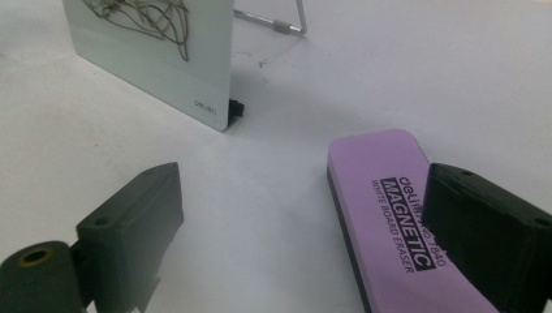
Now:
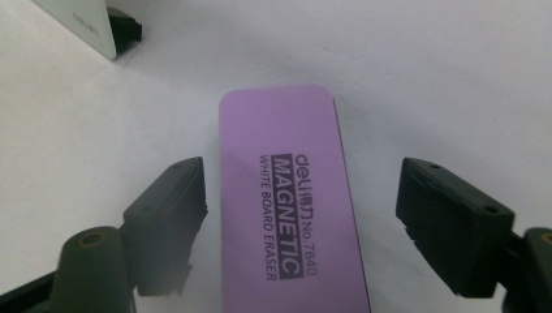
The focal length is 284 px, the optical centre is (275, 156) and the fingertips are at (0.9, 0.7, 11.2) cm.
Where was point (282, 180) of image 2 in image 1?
[394, 197]
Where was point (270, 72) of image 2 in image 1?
[347, 129]
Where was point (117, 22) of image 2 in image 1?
[230, 103]
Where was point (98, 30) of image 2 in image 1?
[216, 110]
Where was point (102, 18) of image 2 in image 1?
[224, 100]
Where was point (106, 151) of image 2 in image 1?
[228, 198]
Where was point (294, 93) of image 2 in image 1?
[384, 135]
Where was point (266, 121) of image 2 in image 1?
[369, 156]
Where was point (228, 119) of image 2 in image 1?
[339, 157]
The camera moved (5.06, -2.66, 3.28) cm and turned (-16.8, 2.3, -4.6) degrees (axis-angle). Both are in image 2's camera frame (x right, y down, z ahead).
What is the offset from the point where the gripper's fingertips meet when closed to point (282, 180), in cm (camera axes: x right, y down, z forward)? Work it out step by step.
Same point in image 1: (394, 197)
Lens distortion: small
Corrected for the turn = (394, 197) rotated by (16.8, -2.3, 4.6) degrees = (380, 122)
Shift in x = 380 − 282 = 98 px
Pixels from centre = 380 − 275 = 105 px
Depth = (focal length × move right − pixels from centre × move ahead) / shift = (284 × 5.06 − 105 × 3.28) / 98 = (1437.04 − 344.4) / 98 = 1092.64 / 98 = 11.1 cm
Right of the camera = (x − centre x) × depth / focal length = (282 − 275) × 11.1 / 284 = 0.3 cm
Down from the camera = (y − centre y) × depth / focal length = (180 − 156) × 11.1 / 284 = 0.9 cm
Offset = (right, down, depth) − fingertips = (0.3, 0.9, 11.1) − (0.9, 0.7, 11.2) = (-0.6, 0.2, -0.1) cm
If I closed now, would that point be between the fingertips? yes
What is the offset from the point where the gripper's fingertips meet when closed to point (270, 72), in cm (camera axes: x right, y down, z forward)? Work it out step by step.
Same point in image 1: (347, 129)
Lens distortion: small
Corrected for the turn = (347, 129) rotated by (16.8, -2.3, 4.6) degrees = (345, 47)
Shift in x = 345 − 270 = 75 px
Pixels from centre = 345 − 275 = 70 px
Depth = (focal length × move right − pixels from centre × move ahead) / shift = (284 × 5.06 − 70 × 3.28) / 75 = (1437.04 − 229.6) / 75 = 1207.44 / 75 = 16.1 cm
Right of the camera = (x − centre x) × depth / focal length = (270 − 275) × 16.1 / 284 = -0.3 cm
Down from the camera = (y − centre y) × depth / focal length = (72 − 156) × 16.1 / 284 = -4.8 cm
Offset = (right, down, depth) − fingertips = (-0.3, -4.8, 16.1) − (0.9, 0.7, 11.2) = (-1.2, -5.5, 4.9) cm
If I closed now, would that point be between the fingertips? no
